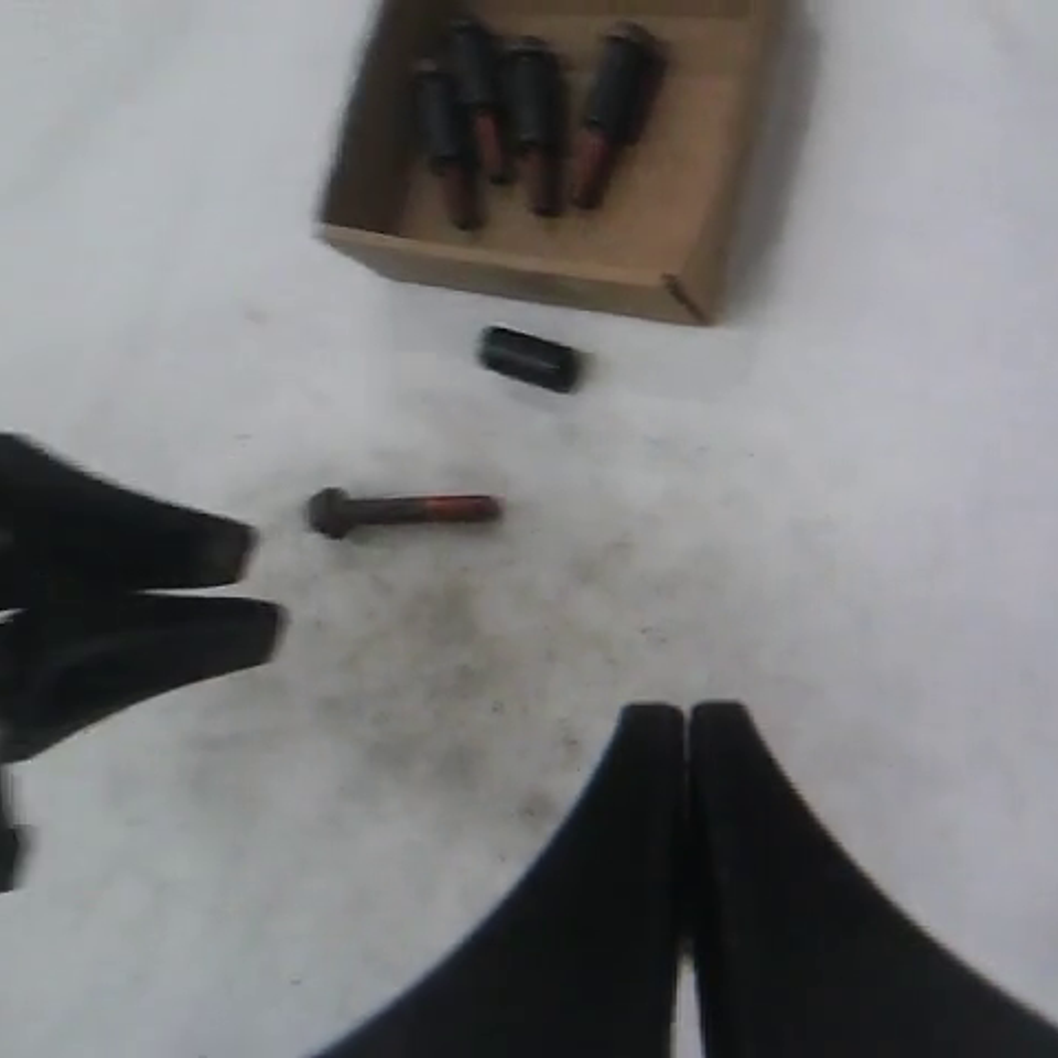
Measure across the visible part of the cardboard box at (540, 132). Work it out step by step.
Actual span ≈ 16.3 cm
Endpoints: (349, 102), (745, 165)
Span in pixels = √((745 - 349)² + (165 - 102)²) = 401 px
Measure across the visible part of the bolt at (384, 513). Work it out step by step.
Actual span ≈ 7.9 cm
Endpoints: (307, 513), (503, 513)
Span in pixels = 503 - 307 = 196 px
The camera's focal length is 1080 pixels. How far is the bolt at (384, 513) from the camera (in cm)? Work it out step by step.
Distance = focal length × actual span / span in pixels = 1080 × 7.9 / 196 = 43.5 cm
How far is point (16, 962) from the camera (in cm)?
42.2
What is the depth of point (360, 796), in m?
0.393
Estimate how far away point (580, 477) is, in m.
0.400
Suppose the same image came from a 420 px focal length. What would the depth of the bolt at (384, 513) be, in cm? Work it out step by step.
Distance = focal length × actual span / span in pixels = 420 × 7.9 / 196 = 16.9 cm
